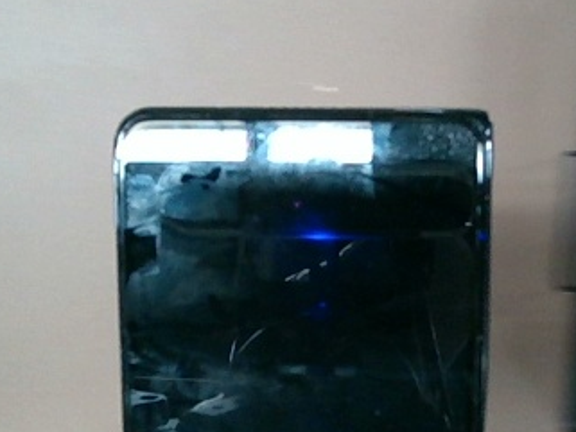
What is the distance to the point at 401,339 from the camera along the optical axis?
5.35 inches

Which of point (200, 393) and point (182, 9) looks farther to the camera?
point (182, 9)

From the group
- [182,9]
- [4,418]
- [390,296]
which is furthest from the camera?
[4,418]

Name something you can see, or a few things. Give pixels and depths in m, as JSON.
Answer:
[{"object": "long black phone", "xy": [302, 409], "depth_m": 0.139}]

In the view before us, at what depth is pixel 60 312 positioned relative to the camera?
1.447ft

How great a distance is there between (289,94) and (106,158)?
4.56 inches

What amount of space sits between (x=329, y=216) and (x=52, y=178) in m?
0.328

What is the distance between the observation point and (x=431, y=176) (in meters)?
0.136

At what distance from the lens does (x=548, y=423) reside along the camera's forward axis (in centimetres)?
45.4

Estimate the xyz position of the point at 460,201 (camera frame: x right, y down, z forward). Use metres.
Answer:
(0.034, -0.003, 0.135)

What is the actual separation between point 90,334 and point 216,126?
1.091 ft

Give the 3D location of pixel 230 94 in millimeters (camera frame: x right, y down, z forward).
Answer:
(-33, -72, 426)

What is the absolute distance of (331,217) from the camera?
0.456 feet

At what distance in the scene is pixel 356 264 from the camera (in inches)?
5.42

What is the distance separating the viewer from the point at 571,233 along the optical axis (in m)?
0.438

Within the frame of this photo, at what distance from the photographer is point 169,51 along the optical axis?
42.3 cm

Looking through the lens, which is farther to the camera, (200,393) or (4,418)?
(4,418)

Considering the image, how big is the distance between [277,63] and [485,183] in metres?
0.305
